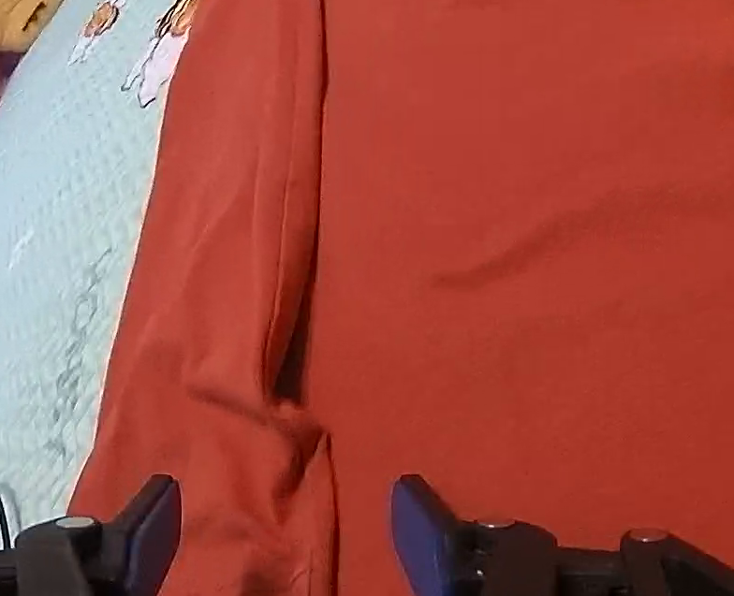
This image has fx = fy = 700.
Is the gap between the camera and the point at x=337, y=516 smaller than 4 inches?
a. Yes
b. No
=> b. No
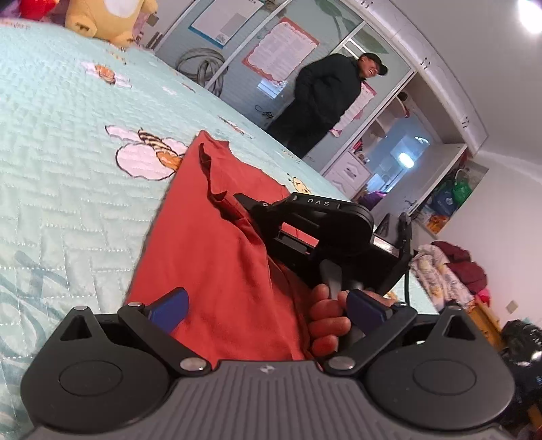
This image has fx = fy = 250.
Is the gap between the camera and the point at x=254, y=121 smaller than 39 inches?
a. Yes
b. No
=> b. No
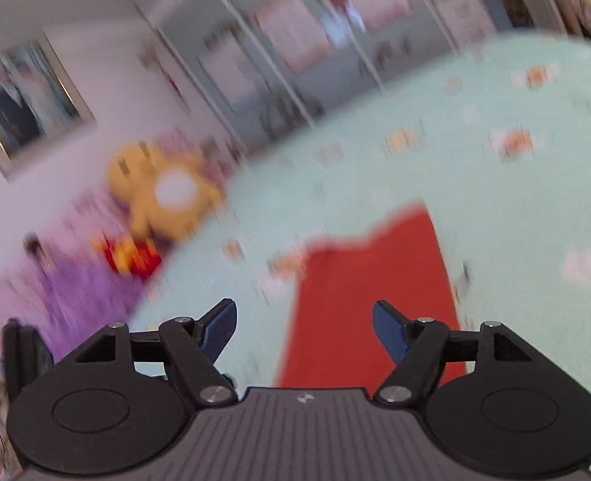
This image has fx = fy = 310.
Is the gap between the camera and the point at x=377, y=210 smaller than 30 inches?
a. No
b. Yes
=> b. Yes
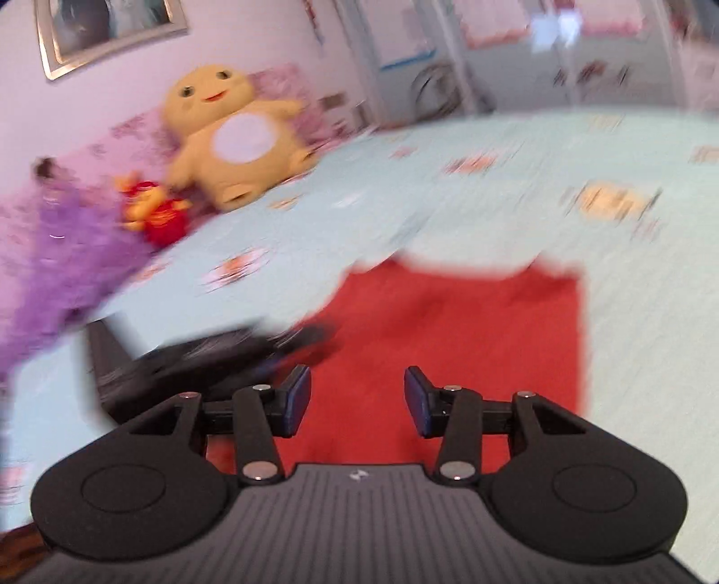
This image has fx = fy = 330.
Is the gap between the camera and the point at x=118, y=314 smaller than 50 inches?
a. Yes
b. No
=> a. Yes
